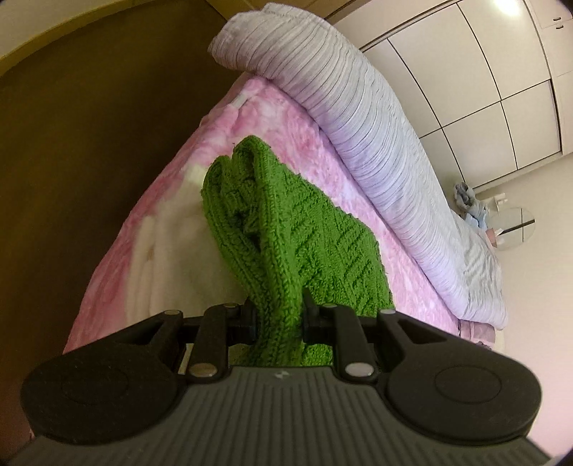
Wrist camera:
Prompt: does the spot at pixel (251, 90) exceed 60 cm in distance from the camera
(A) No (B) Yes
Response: A

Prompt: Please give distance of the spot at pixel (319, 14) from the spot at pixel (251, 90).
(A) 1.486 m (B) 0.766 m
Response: A

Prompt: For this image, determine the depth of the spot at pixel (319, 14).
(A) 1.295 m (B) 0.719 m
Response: A

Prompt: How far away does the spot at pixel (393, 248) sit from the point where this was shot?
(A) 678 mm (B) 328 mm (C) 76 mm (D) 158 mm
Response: A

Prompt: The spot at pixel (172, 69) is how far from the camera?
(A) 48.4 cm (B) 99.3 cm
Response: B

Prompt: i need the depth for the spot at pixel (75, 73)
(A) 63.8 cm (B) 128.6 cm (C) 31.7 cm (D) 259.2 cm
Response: A

